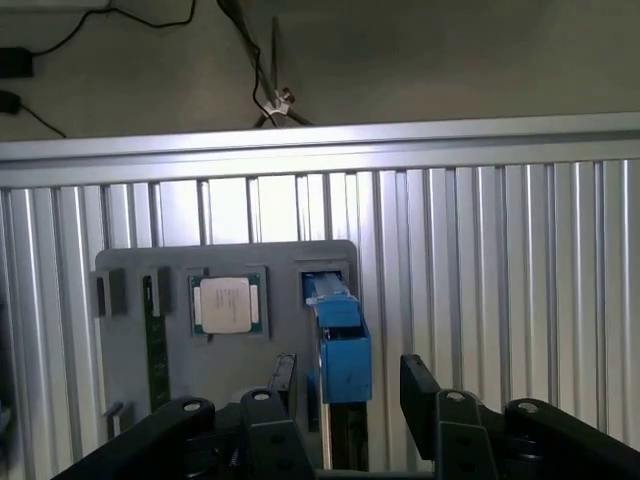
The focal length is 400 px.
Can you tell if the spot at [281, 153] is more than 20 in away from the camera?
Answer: No.
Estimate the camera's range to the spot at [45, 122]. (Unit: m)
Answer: 1.125
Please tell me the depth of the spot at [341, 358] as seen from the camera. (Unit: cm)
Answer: 15.7
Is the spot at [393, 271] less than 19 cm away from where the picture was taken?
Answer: No.
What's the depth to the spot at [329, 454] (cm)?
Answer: 16.7
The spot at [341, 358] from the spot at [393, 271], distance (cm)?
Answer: 16.9
